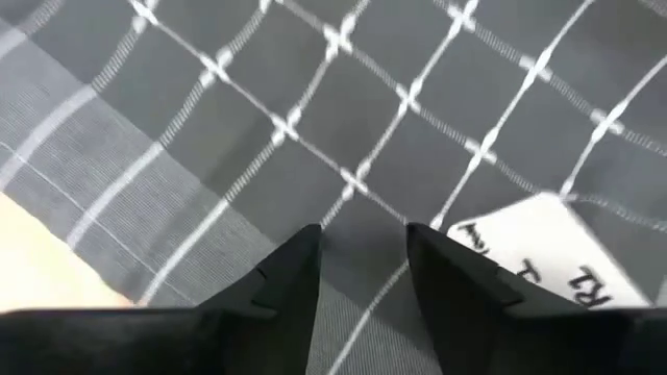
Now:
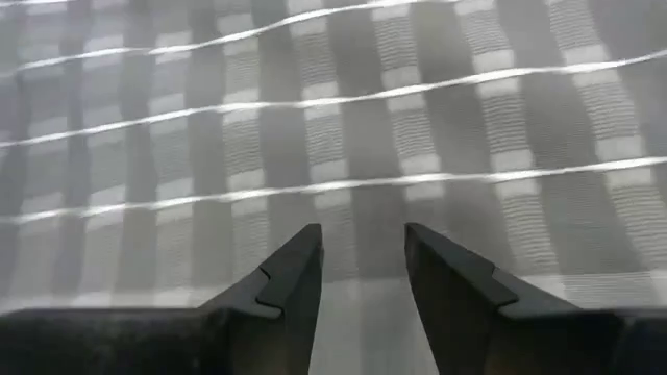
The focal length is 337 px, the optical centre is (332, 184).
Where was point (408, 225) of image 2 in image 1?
on the gripper
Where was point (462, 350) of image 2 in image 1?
on the gripper
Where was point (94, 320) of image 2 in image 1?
on the gripper
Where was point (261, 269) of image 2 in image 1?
on the gripper
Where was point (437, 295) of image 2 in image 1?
on the gripper
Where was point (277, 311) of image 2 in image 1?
on the gripper
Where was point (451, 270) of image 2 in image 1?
on the gripper
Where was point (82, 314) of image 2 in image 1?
on the gripper
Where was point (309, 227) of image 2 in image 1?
on the gripper
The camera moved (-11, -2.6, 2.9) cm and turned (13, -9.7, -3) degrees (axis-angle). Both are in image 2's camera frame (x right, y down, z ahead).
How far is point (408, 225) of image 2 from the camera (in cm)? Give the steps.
Same point in image 1: it moves with the camera, so can't triangulate
Estimated depth ≈ 10.9 cm
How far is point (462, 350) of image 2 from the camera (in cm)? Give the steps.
Same point in image 1: it moves with the camera, so can't triangulate
Estimated depth ≈ 7.0 cm
